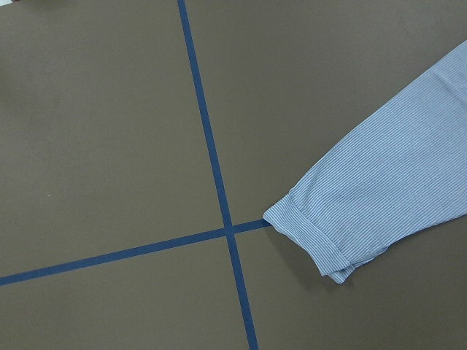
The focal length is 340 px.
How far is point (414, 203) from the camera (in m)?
0.394
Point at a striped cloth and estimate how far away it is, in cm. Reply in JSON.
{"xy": [391, 180], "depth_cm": 40.1}
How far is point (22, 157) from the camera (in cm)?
45.1
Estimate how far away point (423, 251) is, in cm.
38.5
